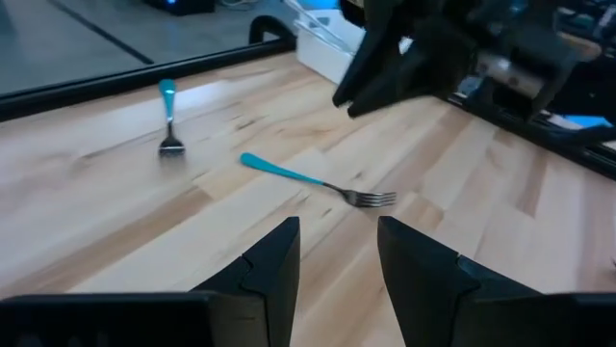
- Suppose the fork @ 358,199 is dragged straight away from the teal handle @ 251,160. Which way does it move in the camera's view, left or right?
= right
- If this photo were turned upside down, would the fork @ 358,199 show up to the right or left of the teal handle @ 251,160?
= left
